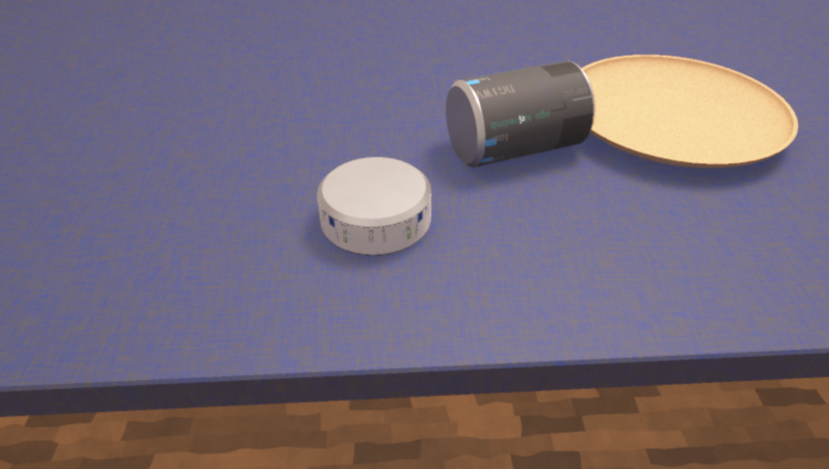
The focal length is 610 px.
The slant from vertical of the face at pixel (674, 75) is 67 deg.
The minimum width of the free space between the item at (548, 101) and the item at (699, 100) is 0.5 cm.
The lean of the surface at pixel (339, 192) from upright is 90 deg.
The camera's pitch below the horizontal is 41 deg.
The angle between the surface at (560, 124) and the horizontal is 82 deg.
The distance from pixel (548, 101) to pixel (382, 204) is 17.0 cm.
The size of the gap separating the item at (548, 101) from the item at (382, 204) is 5.4 cm.
